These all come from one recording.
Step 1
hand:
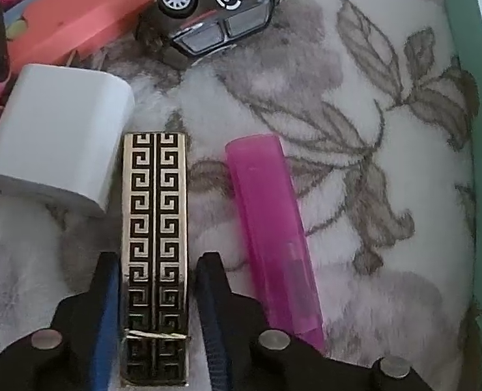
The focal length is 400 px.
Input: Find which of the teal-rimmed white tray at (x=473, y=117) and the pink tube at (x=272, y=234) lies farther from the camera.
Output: the teal-rimmed white tray
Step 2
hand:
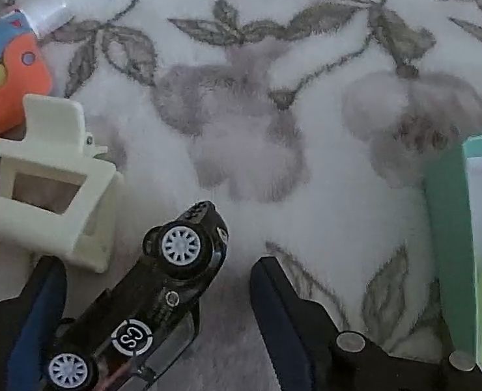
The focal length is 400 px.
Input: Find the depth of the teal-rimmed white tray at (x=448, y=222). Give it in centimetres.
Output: 12.0 centimeters
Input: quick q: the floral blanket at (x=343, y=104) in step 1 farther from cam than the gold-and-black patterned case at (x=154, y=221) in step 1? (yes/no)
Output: yes
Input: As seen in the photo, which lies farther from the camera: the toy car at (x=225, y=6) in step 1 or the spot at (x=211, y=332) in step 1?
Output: the toy car at (x=225, y=6) in step 1
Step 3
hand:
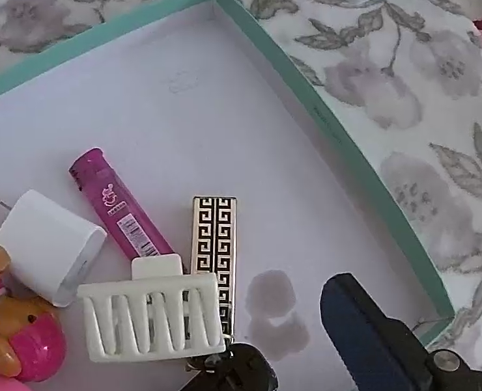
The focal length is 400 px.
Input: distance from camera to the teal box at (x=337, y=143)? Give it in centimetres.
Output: 20.1 centimeters
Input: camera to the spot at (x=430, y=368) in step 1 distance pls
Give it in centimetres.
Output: 12.7 centimeters
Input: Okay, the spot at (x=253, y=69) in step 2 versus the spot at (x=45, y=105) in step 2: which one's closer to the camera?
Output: the spot at (x=45, y=105) in step 2
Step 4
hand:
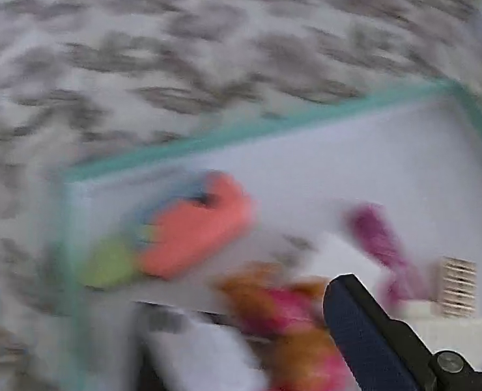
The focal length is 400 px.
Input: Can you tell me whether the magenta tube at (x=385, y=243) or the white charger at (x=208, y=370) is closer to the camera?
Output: the white charger
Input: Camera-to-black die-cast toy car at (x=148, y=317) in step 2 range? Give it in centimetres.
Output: 9.5 centimeters
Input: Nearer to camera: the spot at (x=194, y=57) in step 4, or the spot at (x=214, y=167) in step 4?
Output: the spot at (x=214, y=167) in step 4
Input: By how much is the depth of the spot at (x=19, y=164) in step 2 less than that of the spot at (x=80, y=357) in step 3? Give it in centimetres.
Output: 5.5 centimeters
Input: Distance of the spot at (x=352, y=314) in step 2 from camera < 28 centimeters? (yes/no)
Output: yes
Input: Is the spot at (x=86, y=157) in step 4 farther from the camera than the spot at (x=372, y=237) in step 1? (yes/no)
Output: yes
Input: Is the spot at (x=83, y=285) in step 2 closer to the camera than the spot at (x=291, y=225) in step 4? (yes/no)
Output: yes
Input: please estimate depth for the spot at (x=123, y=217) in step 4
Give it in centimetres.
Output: 24.0 centimeters
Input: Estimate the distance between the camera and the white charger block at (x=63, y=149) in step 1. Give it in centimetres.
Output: 10.9 centimeters
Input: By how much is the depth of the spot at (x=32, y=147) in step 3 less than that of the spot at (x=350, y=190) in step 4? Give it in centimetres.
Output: 5.0 centimeters
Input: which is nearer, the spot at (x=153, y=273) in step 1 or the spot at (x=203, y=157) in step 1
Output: the spot at (x=153, y=273) in step 1
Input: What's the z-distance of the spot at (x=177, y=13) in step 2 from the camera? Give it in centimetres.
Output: 16.2 centimeters
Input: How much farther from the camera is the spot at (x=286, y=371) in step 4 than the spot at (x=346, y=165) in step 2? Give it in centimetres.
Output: 2.9 centimeters
